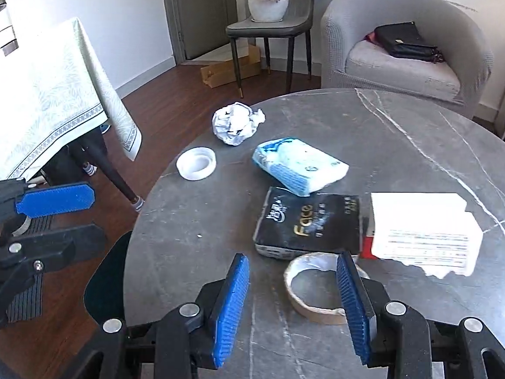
**Roughly how far is the empty cardboard tape roll at x=317, y=294 from the blue-white tissue pack at x=299, y=166 in the actual scene? A rough figure will do. Tell me briefly.**
Roughly 10 centimeters.

**Please tell me the depth of the potted plant at x=275, y=0 as seen from the camera. A rough figure will do. Answer in a sentence.**
It's roughly 111 centimeters from the lens.

**Could you tell me how far apart the white plastic lid at x=196, y=163 and the grey armchair at x=401, y=72 really are? A rough figure will do. Answer in a sentence.**
The distance is about 93 centimeters.

**how far is it the crumpled paper ball at x=237, y=123 to the black tissue pack at x=308, y=229
A rough figure will do. Answer in a sentence.**
My estimate is 14 centimeters.

**i need the depth for the white plastic lid at x=196, y=163
A rough figure will do. Tell me briefly.**
Looks like 27 centimeters.

**how wide the crumpled paper ball at x=237, y=123 is? A rough figure will do. Answer in a sentence.**
My estimate is 5 centimeters.

